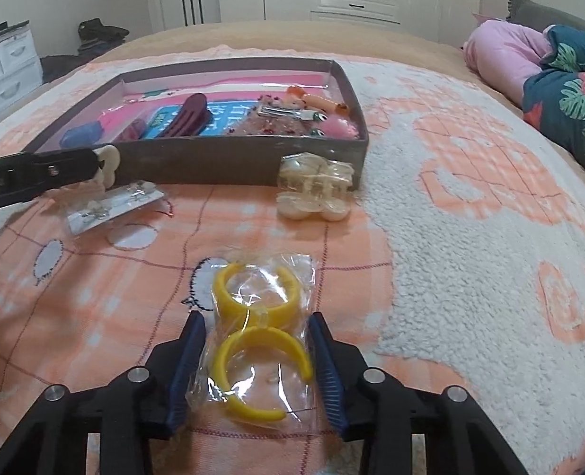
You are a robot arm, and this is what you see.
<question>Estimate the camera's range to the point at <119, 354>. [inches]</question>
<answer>4.0 inches.</answer>
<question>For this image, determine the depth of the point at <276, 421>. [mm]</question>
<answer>Close to 89 millimeters.</answer>
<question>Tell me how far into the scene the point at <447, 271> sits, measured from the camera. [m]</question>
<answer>Maybe 0.140 meters.</answer>
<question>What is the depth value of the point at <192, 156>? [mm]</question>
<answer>Estimated at 177 millimeters.</answer>
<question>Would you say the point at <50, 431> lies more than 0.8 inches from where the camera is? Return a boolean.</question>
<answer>true</answer>
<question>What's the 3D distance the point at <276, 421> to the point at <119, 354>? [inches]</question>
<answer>They're about 2.8 inches apart.</answer>
